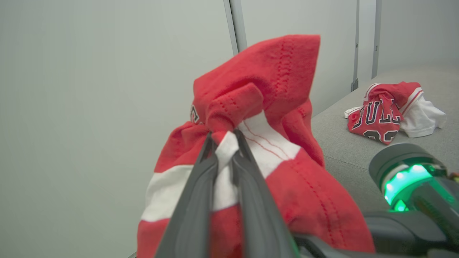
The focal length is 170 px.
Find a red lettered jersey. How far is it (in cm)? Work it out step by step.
Location: (373, 123)
Opposite edges: (364, 136), (399, 83)
Apparent span = sqrt((399 - 364)^2 + (136 - 83)^2) = 64 px
Real span ≈ 14.7 cm
Depth = focal length * real span / apparent span = 170 * 14.7 / 64 = 39.0 cm
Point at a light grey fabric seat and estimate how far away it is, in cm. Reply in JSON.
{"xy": [349, 149], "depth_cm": 43.2}
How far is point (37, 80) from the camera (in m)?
0.380
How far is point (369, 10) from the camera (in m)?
1.153
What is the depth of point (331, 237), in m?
0.074
